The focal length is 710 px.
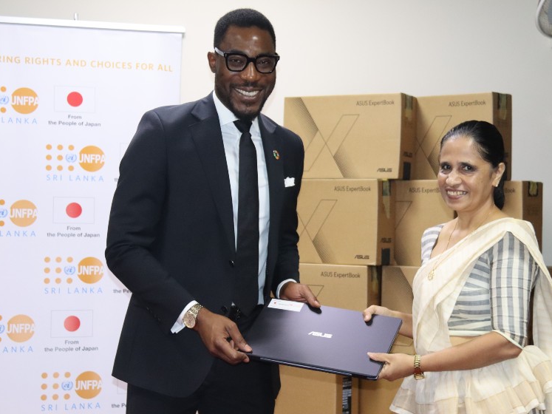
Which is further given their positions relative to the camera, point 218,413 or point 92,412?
point 92,412

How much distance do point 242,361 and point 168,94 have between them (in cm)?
204

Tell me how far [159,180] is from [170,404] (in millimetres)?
539

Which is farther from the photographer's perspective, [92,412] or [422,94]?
[422,94]

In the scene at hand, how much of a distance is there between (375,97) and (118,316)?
159 centimetres

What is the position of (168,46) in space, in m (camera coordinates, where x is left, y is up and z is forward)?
(0.52, 0.77, 3.44)

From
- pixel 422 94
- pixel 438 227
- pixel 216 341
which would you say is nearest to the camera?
pixel 216 341

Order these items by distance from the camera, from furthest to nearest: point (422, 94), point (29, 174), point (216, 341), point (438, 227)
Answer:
point (422, 94), point (29, 174), point (438, 227), point (216, 341)

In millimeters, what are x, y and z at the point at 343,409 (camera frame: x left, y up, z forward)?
(-310, -931, 3281)

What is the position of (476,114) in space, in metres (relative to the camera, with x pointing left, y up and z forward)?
(-0.94, 0.43, 3.32)

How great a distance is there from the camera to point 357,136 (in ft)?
11.0

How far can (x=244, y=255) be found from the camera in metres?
1.75

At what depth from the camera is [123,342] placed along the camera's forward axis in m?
1.75

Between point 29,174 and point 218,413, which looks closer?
point 218,413

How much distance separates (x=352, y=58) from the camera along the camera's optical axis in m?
4.20

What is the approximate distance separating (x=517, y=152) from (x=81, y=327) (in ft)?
8.45

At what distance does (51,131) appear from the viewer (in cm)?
333

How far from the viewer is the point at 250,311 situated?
177 centimetres

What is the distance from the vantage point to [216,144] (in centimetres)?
178

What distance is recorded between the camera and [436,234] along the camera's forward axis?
7.08ft

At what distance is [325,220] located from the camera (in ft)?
11.0

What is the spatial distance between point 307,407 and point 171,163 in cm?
191

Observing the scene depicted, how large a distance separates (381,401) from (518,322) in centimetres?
171
